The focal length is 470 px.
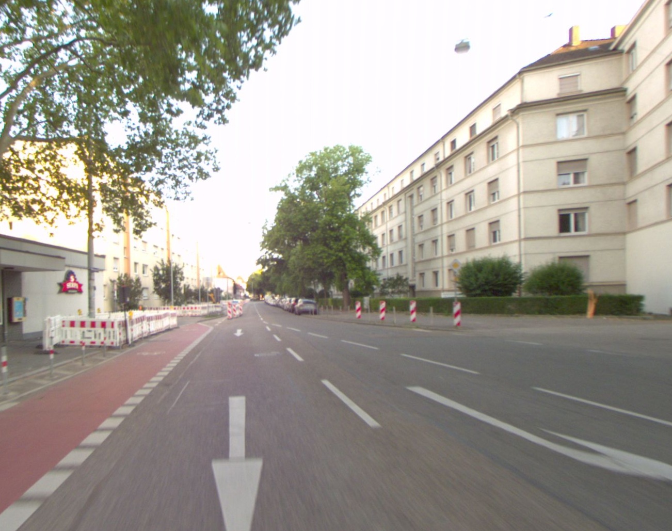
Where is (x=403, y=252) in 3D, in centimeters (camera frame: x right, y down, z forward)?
(701, -135, 5931)

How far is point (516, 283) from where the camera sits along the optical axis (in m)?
31.4

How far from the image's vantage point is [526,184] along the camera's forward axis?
113ft

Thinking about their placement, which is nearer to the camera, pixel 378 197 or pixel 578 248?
pixel 578 248

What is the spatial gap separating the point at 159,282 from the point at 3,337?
3350 centimetres

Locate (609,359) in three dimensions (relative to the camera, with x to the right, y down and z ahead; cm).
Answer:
(593, 221, 1232)

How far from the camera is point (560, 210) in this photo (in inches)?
1346

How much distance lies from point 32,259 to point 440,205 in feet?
127

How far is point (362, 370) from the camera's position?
10506mm

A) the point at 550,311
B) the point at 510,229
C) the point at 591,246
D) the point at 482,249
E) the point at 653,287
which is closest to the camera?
the point at 550,311

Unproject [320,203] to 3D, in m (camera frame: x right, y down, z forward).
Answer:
(-2.08, -5.92, 46.82)

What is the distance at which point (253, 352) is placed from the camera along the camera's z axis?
1412cm

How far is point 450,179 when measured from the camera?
152ft

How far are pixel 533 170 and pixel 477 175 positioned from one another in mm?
6748

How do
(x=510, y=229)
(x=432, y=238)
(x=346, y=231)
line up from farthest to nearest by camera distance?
(x=432, y=238), (x=346, y=231), (x=510, y=229)

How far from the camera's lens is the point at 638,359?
1248cm

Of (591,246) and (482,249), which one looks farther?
(482,249)

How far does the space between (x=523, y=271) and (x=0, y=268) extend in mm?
28777

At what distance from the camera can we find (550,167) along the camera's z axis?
34354 mm

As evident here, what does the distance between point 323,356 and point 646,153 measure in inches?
1023

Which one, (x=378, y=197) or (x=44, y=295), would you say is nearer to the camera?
(x=44, y=295)

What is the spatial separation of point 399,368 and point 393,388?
94.2 inches

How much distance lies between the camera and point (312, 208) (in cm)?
4658
